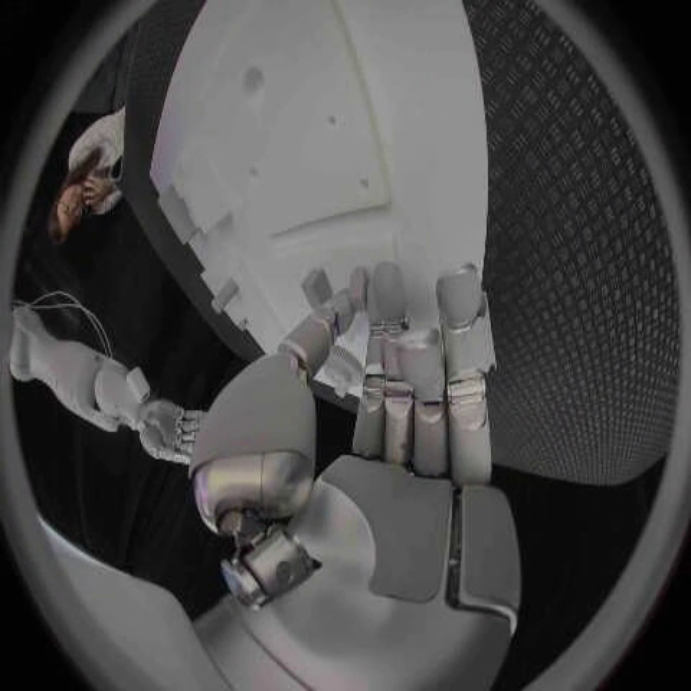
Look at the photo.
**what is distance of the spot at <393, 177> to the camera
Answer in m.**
around 0.084 m

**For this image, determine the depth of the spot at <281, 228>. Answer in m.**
around 0.132 m

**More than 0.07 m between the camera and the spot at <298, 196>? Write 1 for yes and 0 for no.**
1

